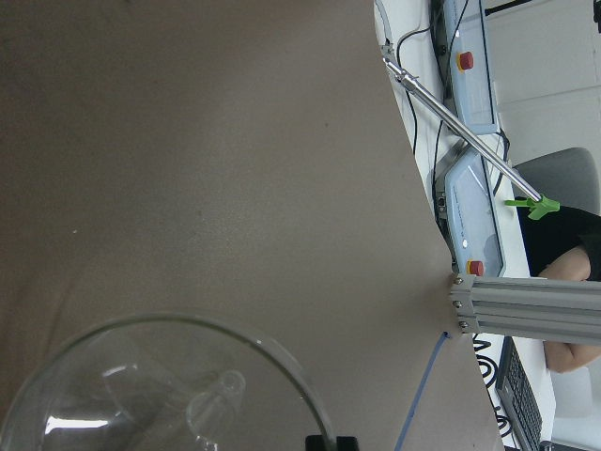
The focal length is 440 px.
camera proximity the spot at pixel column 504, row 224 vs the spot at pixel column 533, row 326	The spot at pixel column 533, row 326
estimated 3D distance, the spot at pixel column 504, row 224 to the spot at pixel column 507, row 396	38cm
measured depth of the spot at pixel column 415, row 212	44cm
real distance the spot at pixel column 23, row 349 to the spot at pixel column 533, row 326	47cm
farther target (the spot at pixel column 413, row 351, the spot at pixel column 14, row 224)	The spot at pixel column 413, row 351
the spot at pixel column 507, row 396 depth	95cm
